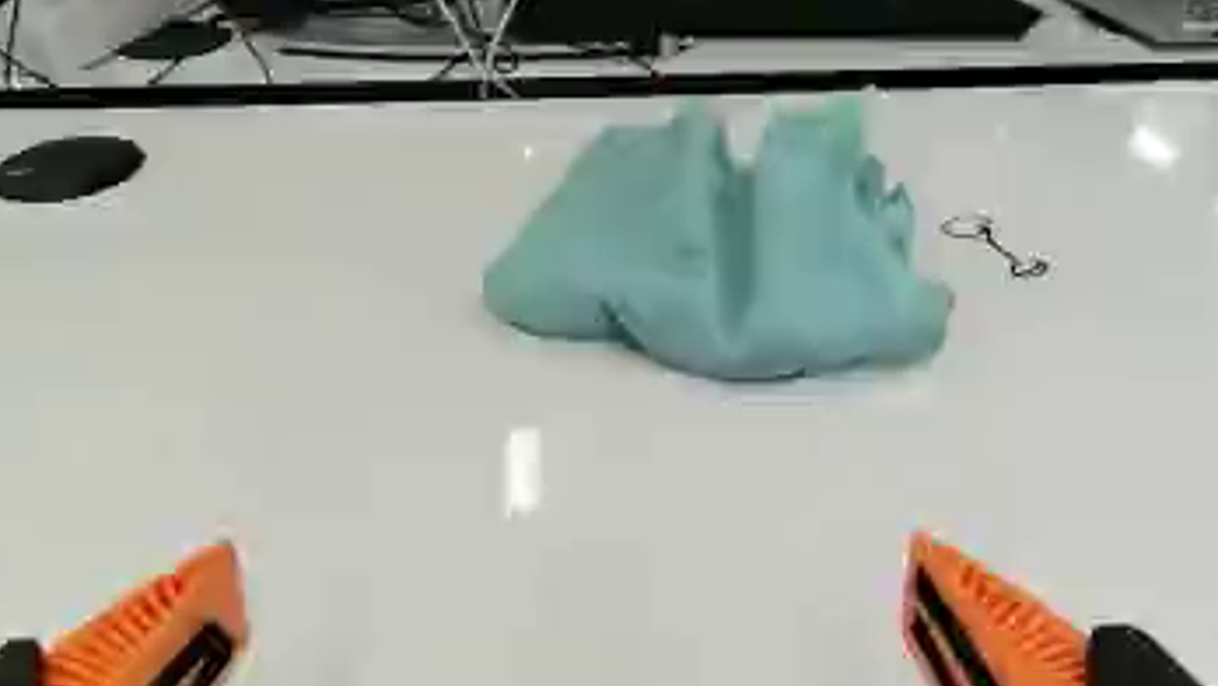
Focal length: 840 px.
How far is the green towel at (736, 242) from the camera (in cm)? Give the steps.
Physical size ≈ 21.7 cm
Edge pixels: (499, 255), (915, 233)
Size in the image = √((915 − 499)² + (255 − 233)²) = 417 px
Depth = focal length × physical size / size in the image = 840 × 21.7 / 417 = 43.7 cm
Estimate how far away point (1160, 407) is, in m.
0.35
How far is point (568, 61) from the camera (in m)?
0.65
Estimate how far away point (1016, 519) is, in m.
0.31
